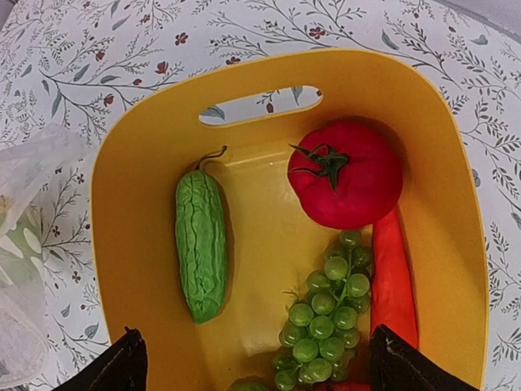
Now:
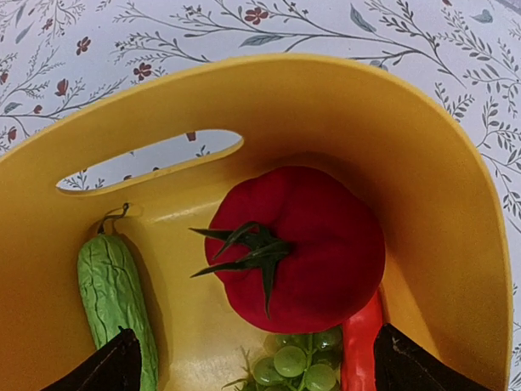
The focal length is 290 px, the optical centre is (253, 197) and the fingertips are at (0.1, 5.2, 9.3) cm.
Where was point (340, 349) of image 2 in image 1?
[371, 266]
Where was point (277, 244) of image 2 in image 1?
[340, 153]
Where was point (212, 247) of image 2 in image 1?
[296, 162]
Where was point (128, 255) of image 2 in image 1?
[217, 187]
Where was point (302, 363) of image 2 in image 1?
[345, 268]
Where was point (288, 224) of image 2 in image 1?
[346, 148]
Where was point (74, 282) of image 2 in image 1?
[170, 204]
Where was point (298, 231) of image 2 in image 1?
[352, 151]
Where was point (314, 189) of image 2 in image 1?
[361, 131]
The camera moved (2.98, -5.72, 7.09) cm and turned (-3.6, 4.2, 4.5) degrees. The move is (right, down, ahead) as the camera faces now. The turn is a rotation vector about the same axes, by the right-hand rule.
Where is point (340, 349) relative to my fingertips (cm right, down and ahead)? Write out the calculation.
Match in image 1: (371, 266)
Lens distortion: too large to triangulate
Depth by eye ≈ 15.2 cm
Right of the camera ≈ 5.2 cm
Down from the camera ≈ 9.1 cm
From the fingertips = (right, down, depth) - fingertips = (5.2, 9.1, 15.2) - (0.1, 5.2, 9.3) = (5.1, 3.9, 5.9) cm
Is that point where the fingertips would close? no
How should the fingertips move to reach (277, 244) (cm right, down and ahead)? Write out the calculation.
Match in image 1: (340, 153)
Lens distortion: small
Corrected for the turn = (340, 153) rotated by (3.6, -4.2, -4.5) degrees = (314, 129)
Shift in y = 129 - 244 = -115 px
Pixels from centre = 129 - 197 = -68 px
Depth = (focal length * move down - pixels from centre * move ahead) / shift = (290 * (-5.72) - (-68) * 7.09) / (-115) = (-1658.8 - (-482.12)) / (-115) = -1176.68 / (-115) = 10.2 cm
Right of the camera = (x - centre x) * depth / focal length = (277 - 253) * 10.2 / 290 = 0.8 cm
Down from the camera = (y - centre y) * depth / focal length = (244 - 197) * 10.2 / 290 = 1.7 cm
From the fingertips = (right, down, depth) - fingertips = (0.8, 1.7, 10.2) - (0.1, 5.2, 9.3) = (0.7, -3.5, 0.9) cm
Is that point where the fingertips would close? no
